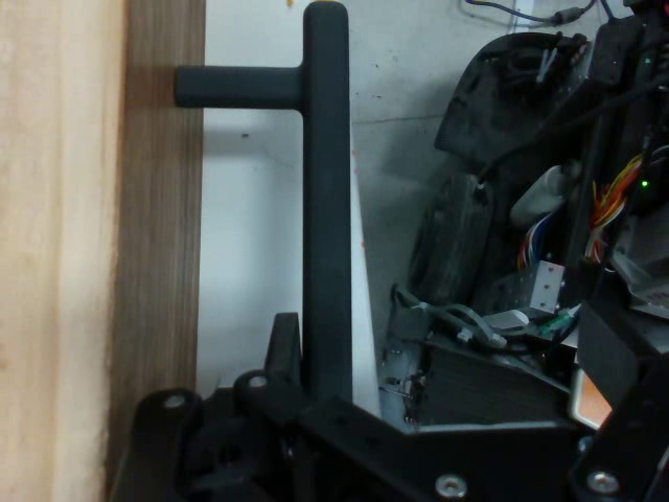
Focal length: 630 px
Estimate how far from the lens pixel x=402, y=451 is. ~10.2 centimetres
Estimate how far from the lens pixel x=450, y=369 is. ~62.3 centimetres
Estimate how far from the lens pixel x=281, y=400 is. ~12.6 centimetres
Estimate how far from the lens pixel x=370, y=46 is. ~81.6 centimetres
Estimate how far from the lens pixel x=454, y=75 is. ~81.3 centimetres
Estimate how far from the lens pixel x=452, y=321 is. ~63.5 centimetres
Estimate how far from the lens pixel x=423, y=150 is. ~79.5 centimetres
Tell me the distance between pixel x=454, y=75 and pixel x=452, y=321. ~34.6 centimetres
